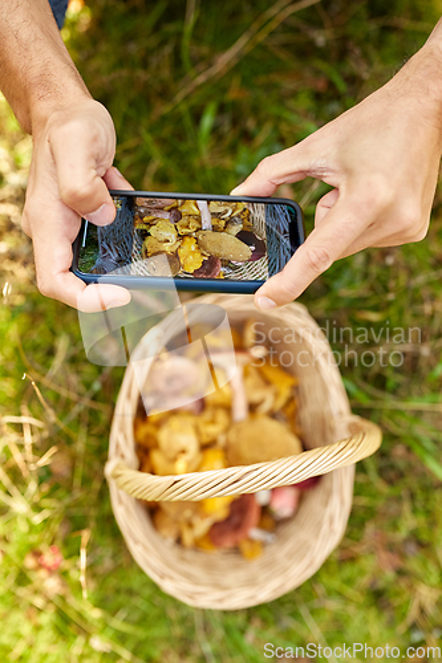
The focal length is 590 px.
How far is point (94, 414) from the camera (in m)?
0.551
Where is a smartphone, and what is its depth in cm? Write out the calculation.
Position in the image: (189, 241)
Endpoints: (74, 249), (303, 236)
Size in pixels = √((303 − 74)² + (249 − 236)²) = 229 px
Physical size ≈ 14.8 cm
Distance = focal length × physical size / size in pixels = 590 × 14.8 / 229 = 38.1 cm
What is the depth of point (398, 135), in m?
0.348
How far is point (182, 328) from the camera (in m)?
0.496
